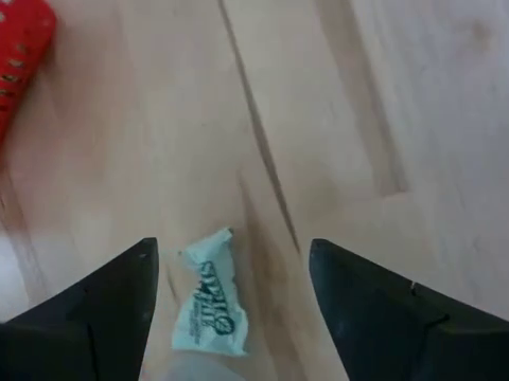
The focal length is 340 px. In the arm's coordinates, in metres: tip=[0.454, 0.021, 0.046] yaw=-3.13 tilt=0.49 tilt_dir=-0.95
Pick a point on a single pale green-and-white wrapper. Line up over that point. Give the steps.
Single pale green-and-white wrapper: at (210, 298)
Where the gripper would land: (251, 244)
Error right in the image ~ -0.015 m
Error up in the image ~ -0.021 m
Image right, in the arm's axes = (cos(yaw), sin(yaw)) = (cos(-3.13), sin(-3.13)) = (-1.000, -0.012)
Image up, in the arm's axes = (-sin(yaw), cos(yaw)) = (0.012, -1.000)
Move = error right * image right + error up * image up = -0.015 * (-1.000, -0.012) + (-0.021) * (0.012, -1.000) = (0.015, 0.021) m
Target = tip + move = (0.454, 0.021) + (0.015, 0.021) = (0.469, 0.042) m
Length of the move = sqrt(0.015**2 + 0.021**2) = 0.026 m
Already lined up (within 0.02 m)? 0.026 >= 0.02, so no
